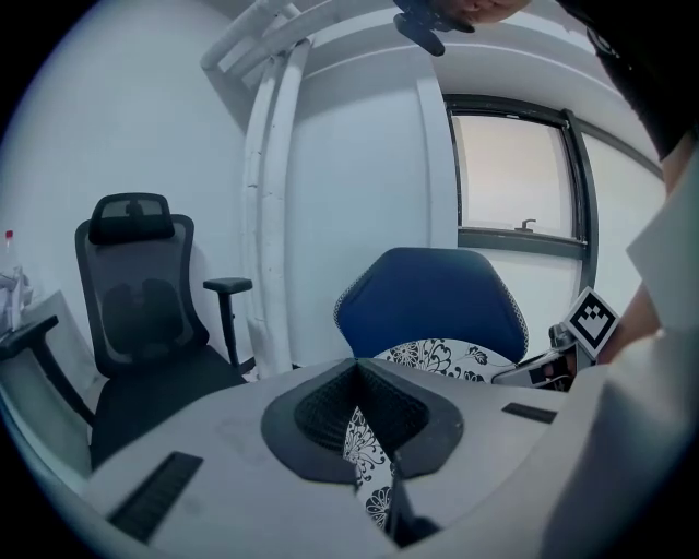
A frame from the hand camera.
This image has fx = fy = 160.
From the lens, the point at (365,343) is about 17 inches away.
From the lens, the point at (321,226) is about 28 inches away.
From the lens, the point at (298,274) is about 31 inches away.
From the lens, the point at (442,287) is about 14 inches away.
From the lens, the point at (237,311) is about 33 inches away.
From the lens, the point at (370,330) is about 17 inches away.
